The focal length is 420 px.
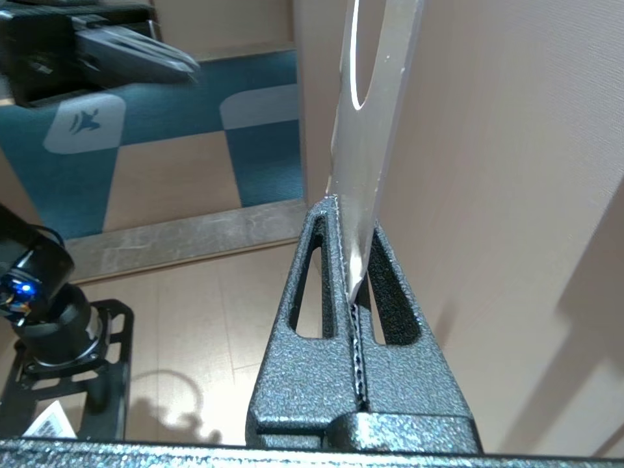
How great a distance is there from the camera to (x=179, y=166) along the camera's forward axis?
190.4 cm

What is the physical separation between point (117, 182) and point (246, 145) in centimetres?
60.8

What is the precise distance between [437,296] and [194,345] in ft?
2.59

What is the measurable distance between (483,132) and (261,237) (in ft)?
3.67

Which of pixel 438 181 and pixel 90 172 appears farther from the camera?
pixel 90 172

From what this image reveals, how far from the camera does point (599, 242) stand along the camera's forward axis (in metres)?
0.34

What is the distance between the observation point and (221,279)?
135.6cm

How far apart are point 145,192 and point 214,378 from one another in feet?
3.18

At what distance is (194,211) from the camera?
1.64 metres

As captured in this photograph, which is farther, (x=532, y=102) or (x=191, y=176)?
(x=191, y=176)

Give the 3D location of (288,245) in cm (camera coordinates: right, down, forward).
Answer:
(-8.1, 3.9, 147.2)

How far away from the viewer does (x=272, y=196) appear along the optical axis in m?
1.70

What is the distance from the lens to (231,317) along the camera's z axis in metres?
1.25

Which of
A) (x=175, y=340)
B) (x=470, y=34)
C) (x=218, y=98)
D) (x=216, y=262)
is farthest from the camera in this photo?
(x=218, y=98)

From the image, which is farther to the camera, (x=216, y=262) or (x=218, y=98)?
(x=218, y=98)

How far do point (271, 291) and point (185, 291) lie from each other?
275 millimetres

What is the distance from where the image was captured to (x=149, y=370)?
3.680 ft

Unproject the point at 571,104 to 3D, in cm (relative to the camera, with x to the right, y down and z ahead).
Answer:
(20.3, -10.1, 33.3)

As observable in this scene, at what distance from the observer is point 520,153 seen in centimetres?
39.6

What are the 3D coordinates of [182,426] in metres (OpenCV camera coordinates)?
(-0.312, 0.466, 1.005)

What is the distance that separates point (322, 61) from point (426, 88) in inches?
16.66

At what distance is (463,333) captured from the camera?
568 mm

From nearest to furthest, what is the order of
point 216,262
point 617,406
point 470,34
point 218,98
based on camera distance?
1. point 617,406
2. point 470,34
3. point 216,262
4. point 218,98
